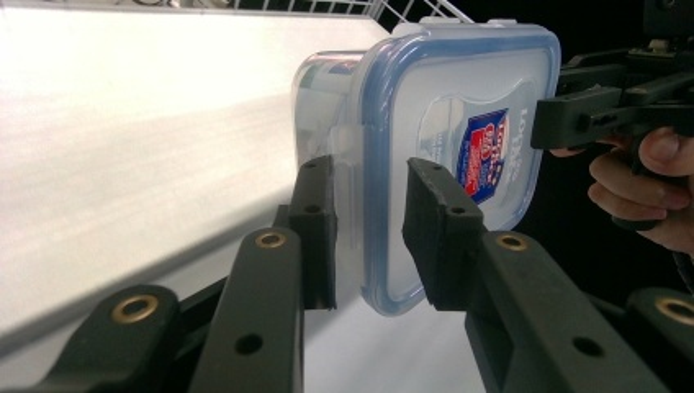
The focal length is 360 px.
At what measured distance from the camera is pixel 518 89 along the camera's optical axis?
159 millimetres

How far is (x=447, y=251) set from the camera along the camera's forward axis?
81 millimetres

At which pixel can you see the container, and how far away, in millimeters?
[457,81], 132 millimeters

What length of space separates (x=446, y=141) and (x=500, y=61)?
1.62 inches

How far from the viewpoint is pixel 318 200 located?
0.284 ft

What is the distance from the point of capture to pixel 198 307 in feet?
0.22

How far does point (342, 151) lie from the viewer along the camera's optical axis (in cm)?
11.8

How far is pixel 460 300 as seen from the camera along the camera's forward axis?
0.09m

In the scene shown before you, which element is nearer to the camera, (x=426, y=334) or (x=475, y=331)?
(x=475, y=331)

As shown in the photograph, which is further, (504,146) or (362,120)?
(504,146)

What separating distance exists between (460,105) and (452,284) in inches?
3.14

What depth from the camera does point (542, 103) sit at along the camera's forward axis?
0.526ft

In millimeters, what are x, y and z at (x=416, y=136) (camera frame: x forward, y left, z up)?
(125, -24, 21)

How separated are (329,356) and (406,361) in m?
0.09

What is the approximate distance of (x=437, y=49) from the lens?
0.381 feet

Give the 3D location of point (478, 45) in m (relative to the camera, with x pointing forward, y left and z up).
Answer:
(0.131, -0.049, 0.056)

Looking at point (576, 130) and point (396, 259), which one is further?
point (576, 130)

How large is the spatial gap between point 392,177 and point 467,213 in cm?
4.1
